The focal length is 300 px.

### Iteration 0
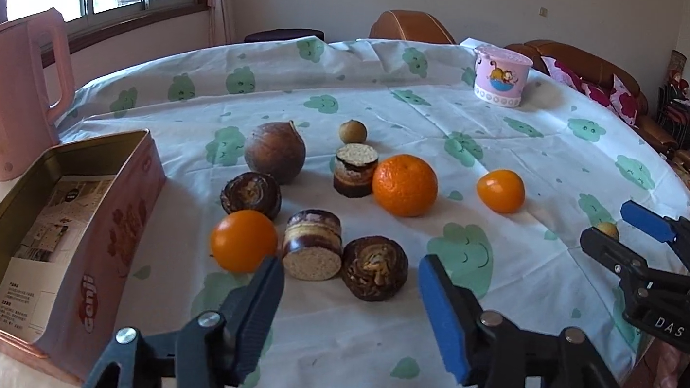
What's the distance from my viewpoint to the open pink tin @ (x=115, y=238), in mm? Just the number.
140
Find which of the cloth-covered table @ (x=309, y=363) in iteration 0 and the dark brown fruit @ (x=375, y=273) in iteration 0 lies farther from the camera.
dark brown fruit

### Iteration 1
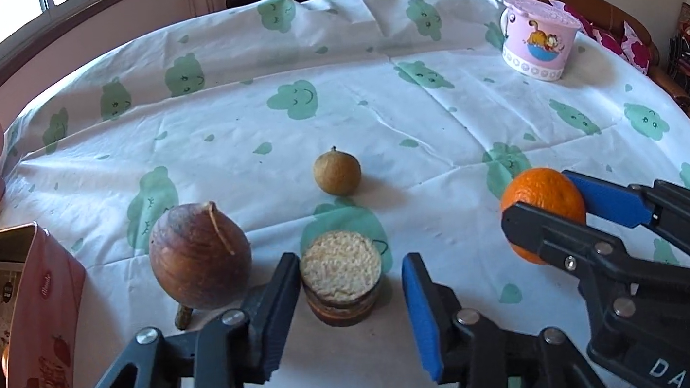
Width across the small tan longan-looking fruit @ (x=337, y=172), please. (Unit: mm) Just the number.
28
